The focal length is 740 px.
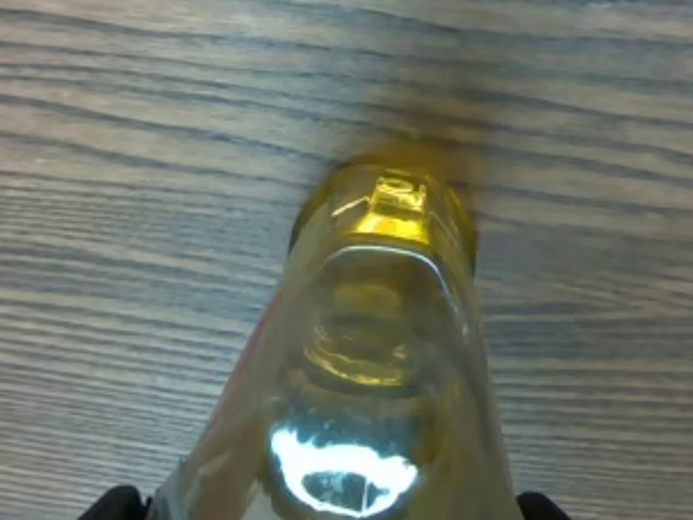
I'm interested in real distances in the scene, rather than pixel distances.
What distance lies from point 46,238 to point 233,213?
0.053 m

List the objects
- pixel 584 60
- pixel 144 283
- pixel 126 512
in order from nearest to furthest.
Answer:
pixel 126 512
pixel 584 60
pixel 144 283

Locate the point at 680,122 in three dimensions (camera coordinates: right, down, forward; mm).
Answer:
(78, -32, 172)

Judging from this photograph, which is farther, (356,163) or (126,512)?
(356,163)

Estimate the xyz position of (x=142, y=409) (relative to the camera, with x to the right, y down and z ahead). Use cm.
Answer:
(-5.9, 4.3, 21.4)

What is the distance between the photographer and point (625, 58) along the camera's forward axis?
16.8cm

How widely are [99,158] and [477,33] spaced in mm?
100

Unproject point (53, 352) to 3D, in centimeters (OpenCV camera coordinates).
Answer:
(-8.4, 2.6, 21.1)

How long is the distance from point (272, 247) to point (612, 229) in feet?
0.281

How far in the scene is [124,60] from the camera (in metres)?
0.181

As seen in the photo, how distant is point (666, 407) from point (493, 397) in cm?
4.6

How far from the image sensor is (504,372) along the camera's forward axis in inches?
7.80

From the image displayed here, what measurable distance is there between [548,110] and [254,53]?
71 millimetres

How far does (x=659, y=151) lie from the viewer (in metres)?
0.175

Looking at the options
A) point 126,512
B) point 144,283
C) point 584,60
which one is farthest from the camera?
point 144,283

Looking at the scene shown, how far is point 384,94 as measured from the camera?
0.581 ft

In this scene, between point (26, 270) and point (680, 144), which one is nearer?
point (680, 144)

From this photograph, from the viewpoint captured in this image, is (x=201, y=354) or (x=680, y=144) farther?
(x=201, y=354)

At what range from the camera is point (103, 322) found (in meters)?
0.206

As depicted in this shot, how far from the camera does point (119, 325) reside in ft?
0.675

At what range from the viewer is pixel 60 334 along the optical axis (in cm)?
20.9

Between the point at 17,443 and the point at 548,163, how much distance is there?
174 mm

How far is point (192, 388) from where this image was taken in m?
0.210
